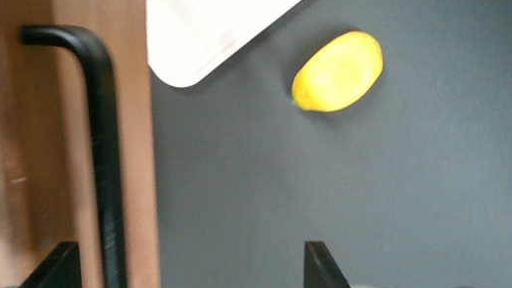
Is the black handle located at (81, 42) less than 0.22 metres away from the gripper tips or not?
Yep.
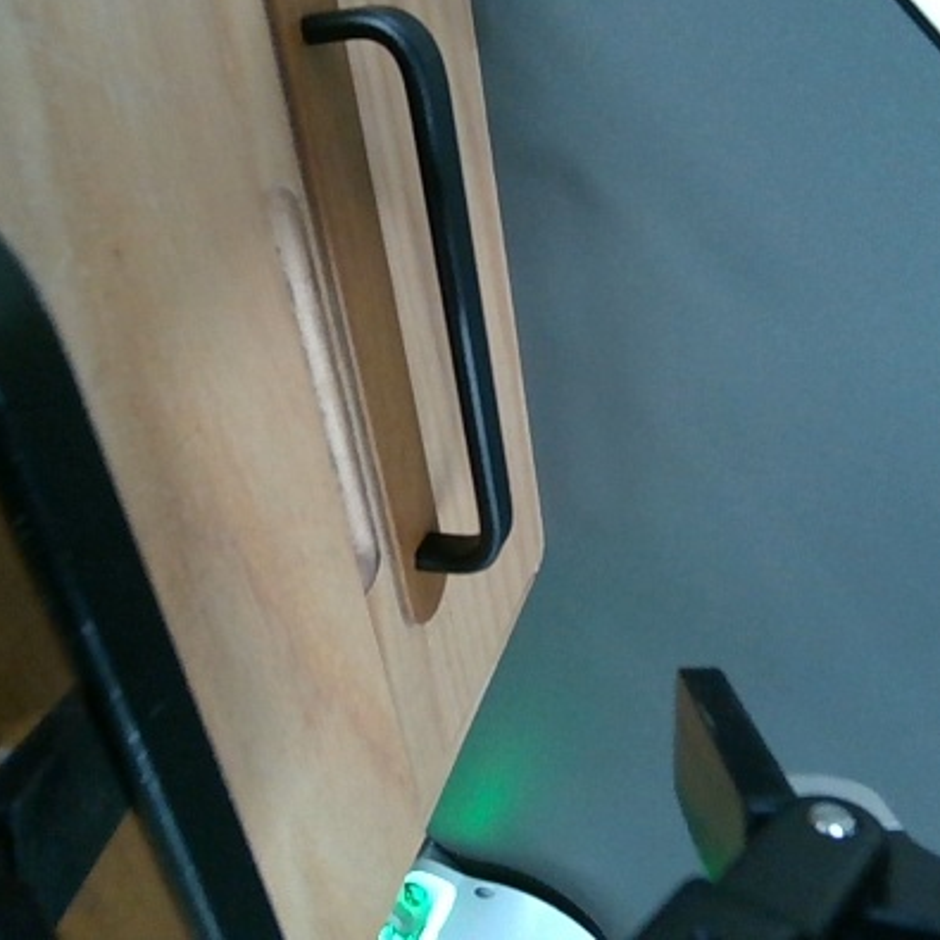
Is the black handle located at (391, 29) less than 0.079 metres away from the gripper tips or not?
Nope.
